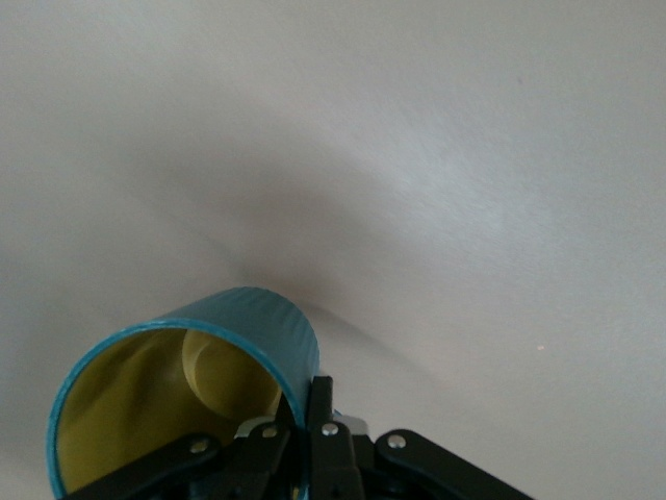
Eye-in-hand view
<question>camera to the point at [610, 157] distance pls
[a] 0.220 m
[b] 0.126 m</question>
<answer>[a]</answer>
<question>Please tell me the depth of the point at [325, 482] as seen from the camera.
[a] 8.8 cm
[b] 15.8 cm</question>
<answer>[a]</answer>
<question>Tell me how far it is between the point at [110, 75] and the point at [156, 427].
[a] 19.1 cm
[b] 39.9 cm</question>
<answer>[a]</answer>
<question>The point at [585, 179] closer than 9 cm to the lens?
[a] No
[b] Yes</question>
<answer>[a]</answer>
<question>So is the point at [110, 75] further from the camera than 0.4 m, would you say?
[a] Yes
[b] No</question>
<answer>[b]</answer>
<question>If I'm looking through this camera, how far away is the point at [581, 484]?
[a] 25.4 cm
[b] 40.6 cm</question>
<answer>[a]</answer>
